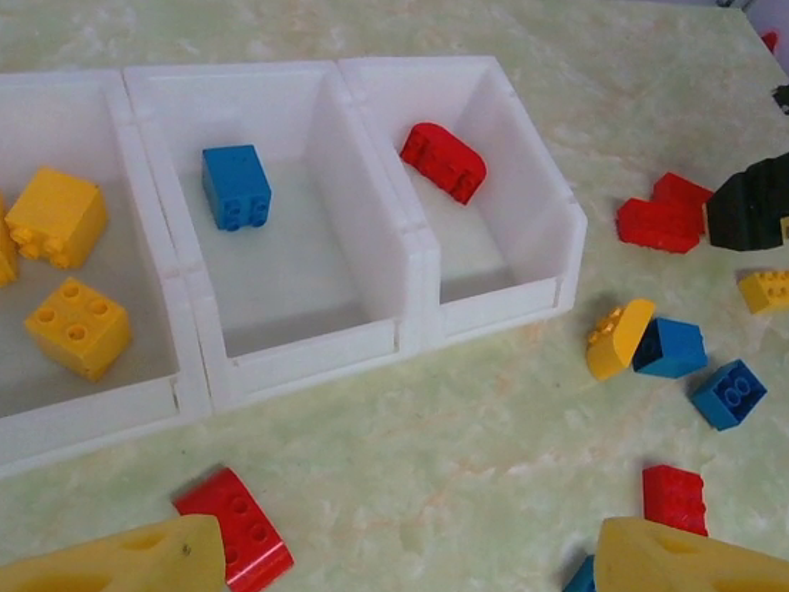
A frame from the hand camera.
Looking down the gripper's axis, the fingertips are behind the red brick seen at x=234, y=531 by 0.120m.
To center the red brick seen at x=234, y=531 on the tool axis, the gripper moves 0.085m to the left and 0.145m down.
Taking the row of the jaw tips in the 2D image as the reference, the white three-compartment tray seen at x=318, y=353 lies above it.
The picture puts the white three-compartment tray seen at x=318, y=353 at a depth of 0.300m.
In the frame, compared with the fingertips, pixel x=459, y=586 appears lower.
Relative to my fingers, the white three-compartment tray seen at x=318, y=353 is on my left.
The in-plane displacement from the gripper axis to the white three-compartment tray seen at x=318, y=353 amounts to 0.049m to the left and 0.083m down.
